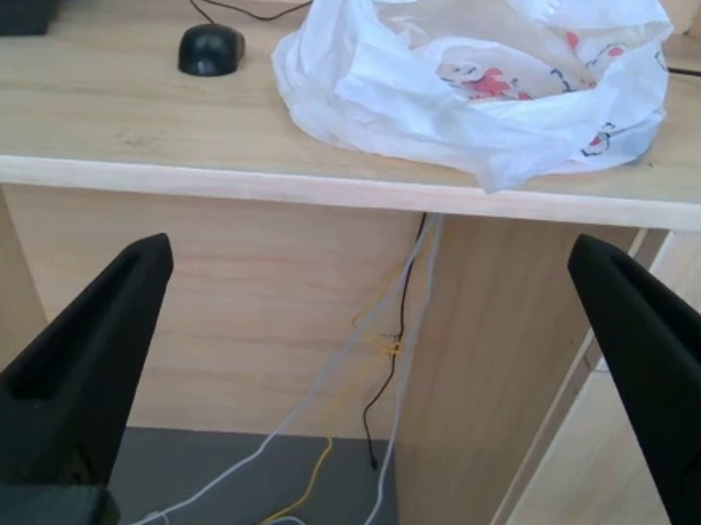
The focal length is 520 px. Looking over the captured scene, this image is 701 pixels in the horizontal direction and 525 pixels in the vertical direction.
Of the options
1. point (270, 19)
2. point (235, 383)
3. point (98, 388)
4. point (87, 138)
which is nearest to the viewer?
point (98, 388)

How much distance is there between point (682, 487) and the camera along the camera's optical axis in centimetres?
8.9

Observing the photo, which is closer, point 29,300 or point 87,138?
point 87,138

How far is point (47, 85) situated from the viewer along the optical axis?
0.39m

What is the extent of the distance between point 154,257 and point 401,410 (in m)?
1.03

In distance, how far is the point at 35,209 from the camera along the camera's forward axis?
2.823 ft

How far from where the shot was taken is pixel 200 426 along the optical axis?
3.983 ft

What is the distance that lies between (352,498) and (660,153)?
95.8cm

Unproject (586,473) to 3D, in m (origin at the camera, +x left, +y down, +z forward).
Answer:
(-0.226, 0.203, 0.502)

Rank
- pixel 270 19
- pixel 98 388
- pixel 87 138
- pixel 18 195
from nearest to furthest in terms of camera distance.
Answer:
pixel 98 388 < pixel 87 138 < pixel 270 19 < pixel 18 195

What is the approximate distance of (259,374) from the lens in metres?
1.10

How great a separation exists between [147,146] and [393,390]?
88.7cm

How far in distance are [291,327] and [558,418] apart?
627mm

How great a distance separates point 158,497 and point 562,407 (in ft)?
3.07

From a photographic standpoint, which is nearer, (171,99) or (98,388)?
(98,388)

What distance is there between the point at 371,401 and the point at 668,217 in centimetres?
90.0

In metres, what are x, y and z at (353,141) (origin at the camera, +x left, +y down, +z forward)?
(-0.001, -0.071, 0.310)

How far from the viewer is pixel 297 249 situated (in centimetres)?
90.5

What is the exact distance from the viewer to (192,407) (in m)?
1.17

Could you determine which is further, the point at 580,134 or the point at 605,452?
the point at 605,452

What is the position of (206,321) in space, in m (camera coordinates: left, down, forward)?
(0.283, 0.118, 1.008)

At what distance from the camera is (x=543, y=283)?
0.49 m

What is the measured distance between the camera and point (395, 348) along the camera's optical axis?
102.1 centimetres
